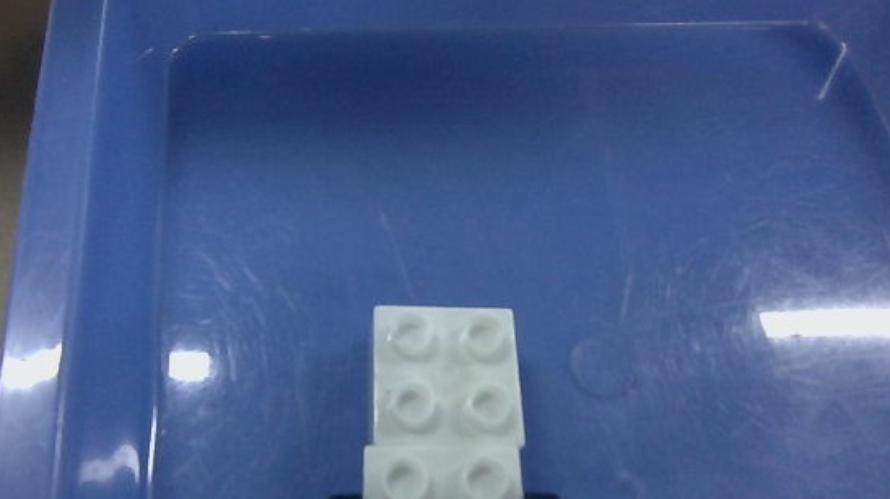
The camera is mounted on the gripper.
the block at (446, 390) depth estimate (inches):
6.4
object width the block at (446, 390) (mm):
32
